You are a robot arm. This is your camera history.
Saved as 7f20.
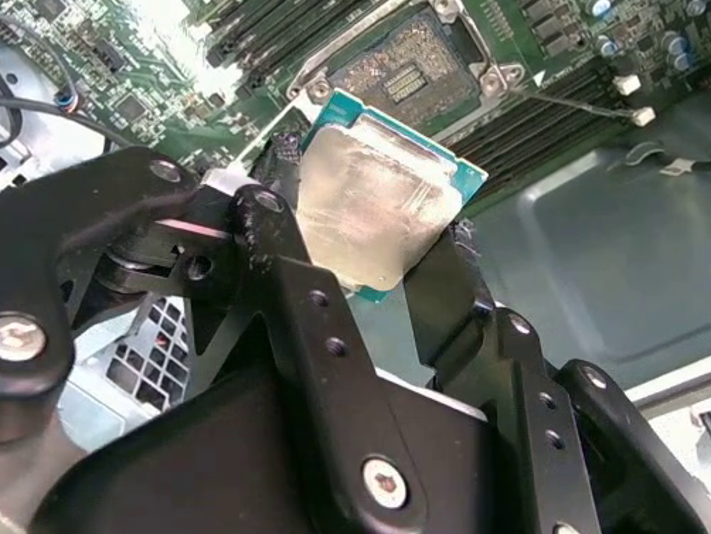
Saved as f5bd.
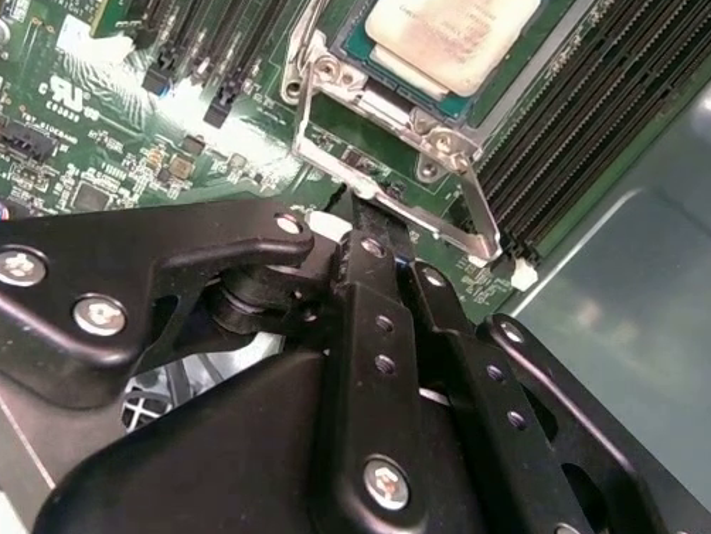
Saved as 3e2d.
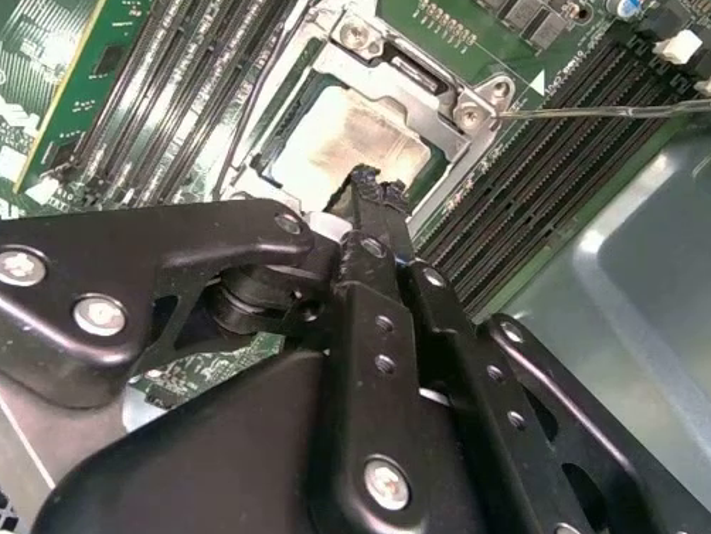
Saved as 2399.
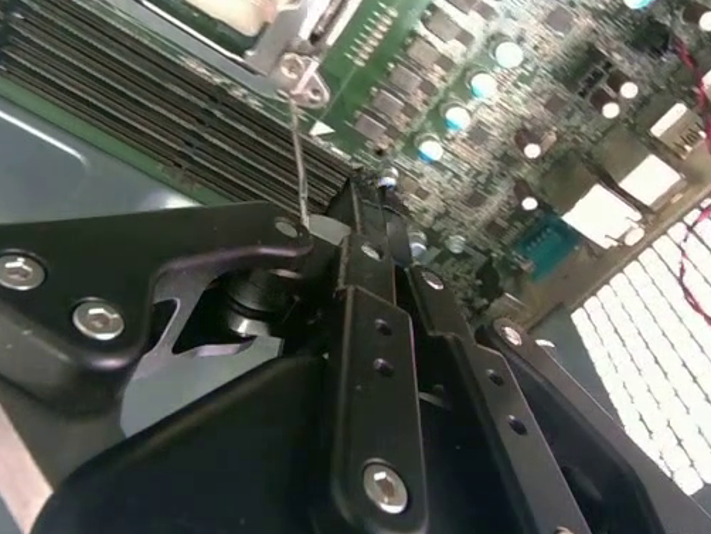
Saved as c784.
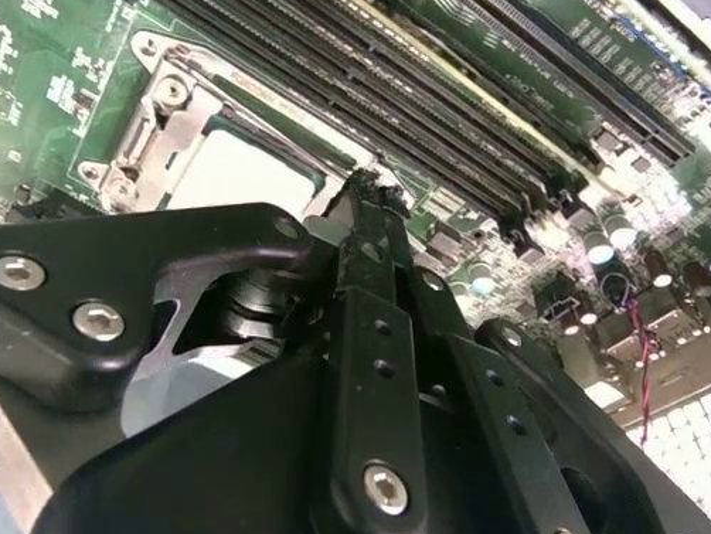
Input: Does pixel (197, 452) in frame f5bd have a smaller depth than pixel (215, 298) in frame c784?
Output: Yep
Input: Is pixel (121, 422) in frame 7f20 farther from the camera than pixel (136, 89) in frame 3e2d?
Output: Yep
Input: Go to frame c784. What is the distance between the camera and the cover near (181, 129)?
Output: 171 millimetres
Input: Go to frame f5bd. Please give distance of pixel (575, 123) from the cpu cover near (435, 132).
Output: 50 millimetres
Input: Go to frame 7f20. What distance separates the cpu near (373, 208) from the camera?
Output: 144 millimetres
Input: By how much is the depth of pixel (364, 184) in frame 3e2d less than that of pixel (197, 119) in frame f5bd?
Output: 30 millimetres
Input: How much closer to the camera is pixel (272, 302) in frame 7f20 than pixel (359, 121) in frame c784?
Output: 86 millimetres
